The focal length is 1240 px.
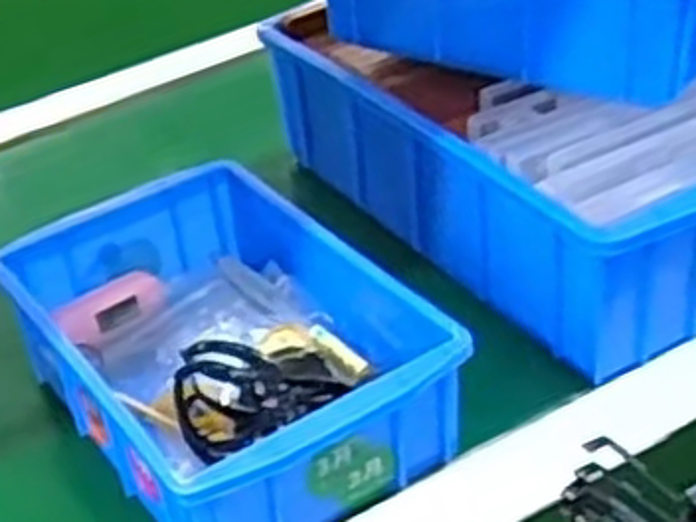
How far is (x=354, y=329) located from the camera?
1.853ft

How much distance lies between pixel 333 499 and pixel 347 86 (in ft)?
0.783

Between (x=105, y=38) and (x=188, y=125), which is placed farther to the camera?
(x=105, y=38)

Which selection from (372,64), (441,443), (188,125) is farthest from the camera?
(188,125)

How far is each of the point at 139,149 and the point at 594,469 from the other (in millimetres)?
438

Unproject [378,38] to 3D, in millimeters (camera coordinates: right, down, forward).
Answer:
(15, -112, 629)

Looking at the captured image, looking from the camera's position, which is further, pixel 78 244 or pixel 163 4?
pixel 163 4

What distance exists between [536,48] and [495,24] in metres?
0.023

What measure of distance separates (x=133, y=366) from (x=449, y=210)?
16.9cm

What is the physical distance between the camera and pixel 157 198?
23.88 inches

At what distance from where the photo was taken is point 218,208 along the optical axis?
0.625 meters

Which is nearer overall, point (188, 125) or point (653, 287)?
point (653, 287)

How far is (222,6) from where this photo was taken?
0.913 m

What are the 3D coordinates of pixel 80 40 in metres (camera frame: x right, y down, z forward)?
(-0.199, -0.164, 0.919)

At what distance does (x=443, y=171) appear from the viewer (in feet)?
1.957

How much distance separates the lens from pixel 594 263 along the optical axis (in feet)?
1.669

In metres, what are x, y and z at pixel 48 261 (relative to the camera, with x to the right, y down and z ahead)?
(-0.142, 0.000, 0.582)

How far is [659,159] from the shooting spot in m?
0.564

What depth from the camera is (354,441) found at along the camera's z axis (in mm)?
477

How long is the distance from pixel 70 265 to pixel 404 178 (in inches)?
6.78

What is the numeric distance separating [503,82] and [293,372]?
181 mm

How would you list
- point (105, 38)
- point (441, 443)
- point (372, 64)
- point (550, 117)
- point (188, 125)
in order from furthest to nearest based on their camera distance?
point (105, 38)
point (188, 125)
point (372, 64)
point (550, 117)
point (441, 443)

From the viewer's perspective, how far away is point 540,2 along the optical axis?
1.862 feet
